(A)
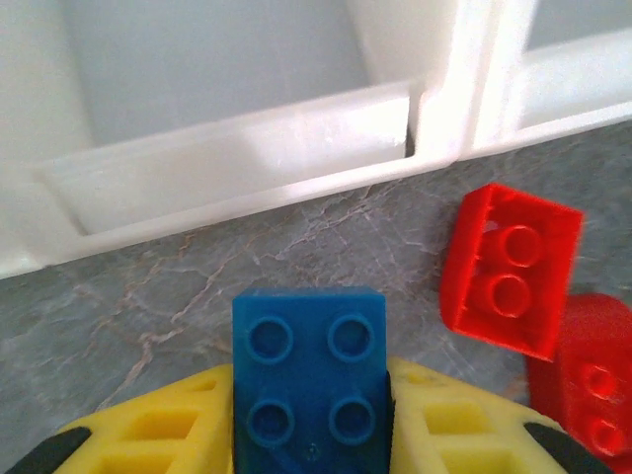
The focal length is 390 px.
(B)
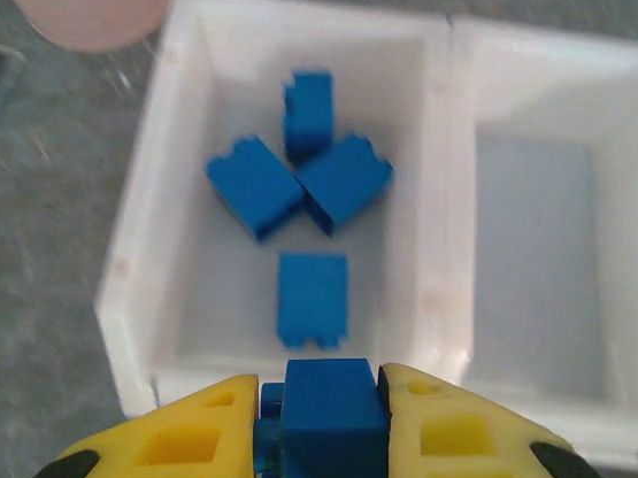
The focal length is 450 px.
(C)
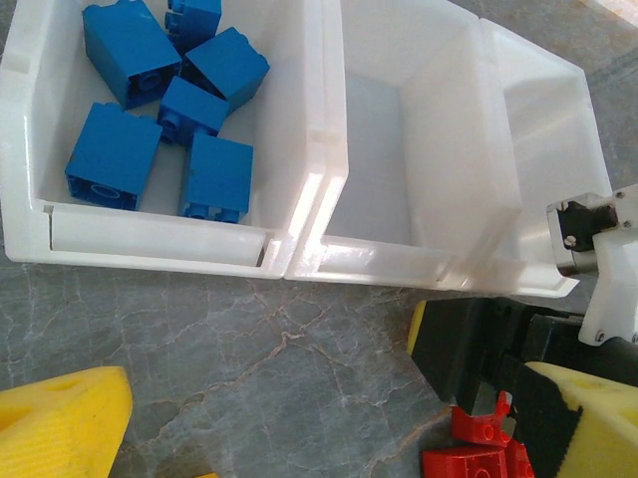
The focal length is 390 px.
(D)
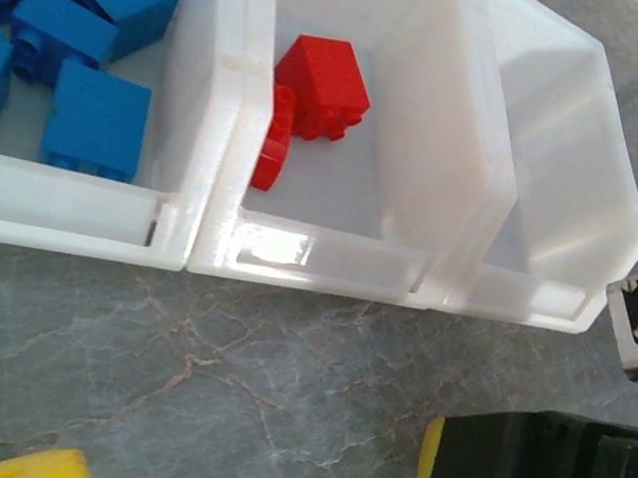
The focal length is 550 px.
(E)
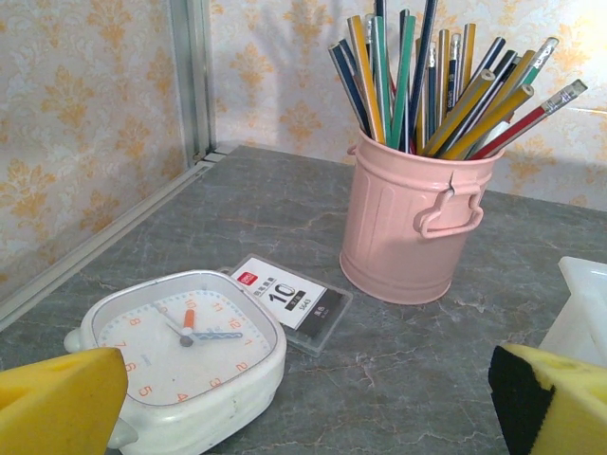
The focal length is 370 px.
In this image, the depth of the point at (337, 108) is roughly 479 mm.
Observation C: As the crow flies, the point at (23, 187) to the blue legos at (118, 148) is 48 mm.
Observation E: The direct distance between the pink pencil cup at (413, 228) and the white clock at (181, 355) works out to 155 mm.
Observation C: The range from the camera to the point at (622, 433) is 61 mm.
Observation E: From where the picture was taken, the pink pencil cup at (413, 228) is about 238 mm away.
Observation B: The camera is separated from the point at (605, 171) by 252 mm.
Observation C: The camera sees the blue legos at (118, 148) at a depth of 180 mm.
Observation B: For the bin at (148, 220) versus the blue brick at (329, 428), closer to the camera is the blue brick.
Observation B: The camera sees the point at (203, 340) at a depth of 229 mm.
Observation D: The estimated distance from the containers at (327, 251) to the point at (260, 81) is 72 mm.
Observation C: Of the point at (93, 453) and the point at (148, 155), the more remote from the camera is the point at (148, 155).
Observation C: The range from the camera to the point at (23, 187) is 140 mm.
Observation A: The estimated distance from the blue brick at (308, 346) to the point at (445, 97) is 69 mm.
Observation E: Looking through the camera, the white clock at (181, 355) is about 183 mm away.
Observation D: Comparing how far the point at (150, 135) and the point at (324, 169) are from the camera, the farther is the point at (324, 169).
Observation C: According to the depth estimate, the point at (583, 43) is 521 mm from the camera.
